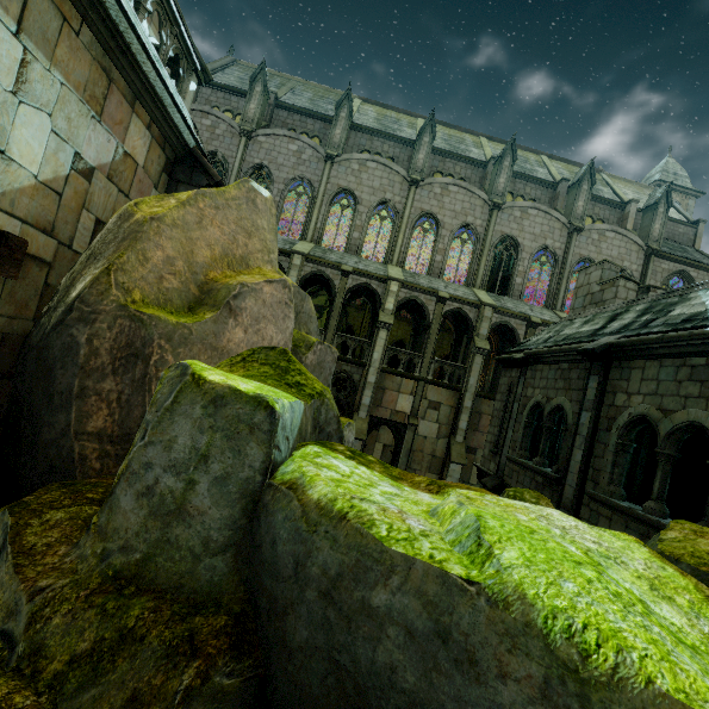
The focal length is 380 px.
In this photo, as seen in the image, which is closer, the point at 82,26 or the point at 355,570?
the point at 355,570

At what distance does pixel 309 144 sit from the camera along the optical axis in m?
26.6

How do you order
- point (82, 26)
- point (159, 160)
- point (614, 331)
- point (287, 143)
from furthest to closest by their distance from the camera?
point (287, 143)
point (614, 331)
point (159, 160)
point (82, 26)

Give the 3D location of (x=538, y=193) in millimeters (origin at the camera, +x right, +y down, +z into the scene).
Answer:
(14929, -13061, 31315)

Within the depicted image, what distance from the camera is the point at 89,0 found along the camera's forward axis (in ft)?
15.5

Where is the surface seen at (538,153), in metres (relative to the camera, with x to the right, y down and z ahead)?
(17.27, -18.92, 36.31)

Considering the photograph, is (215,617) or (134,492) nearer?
(215,617)

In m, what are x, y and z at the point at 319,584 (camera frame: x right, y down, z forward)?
(-0.15, 1.00, 1.63)

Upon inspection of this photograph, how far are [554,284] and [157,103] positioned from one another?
89.8ft

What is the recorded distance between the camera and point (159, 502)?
2088 millimetres

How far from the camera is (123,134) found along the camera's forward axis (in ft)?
20.3

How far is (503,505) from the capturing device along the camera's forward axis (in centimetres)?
223

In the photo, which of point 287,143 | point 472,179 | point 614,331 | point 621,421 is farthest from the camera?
point 472,179

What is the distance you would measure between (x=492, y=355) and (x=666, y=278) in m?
14.8

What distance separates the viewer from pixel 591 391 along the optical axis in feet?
29.9

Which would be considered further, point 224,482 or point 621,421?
point 621,421

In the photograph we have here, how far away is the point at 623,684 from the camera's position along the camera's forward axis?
3.37ft

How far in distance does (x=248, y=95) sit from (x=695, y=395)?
2983 cm

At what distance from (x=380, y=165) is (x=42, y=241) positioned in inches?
1006

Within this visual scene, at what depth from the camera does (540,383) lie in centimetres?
1164

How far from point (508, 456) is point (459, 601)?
11798mm

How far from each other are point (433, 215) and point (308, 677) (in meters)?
28.4

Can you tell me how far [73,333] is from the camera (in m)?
3.75
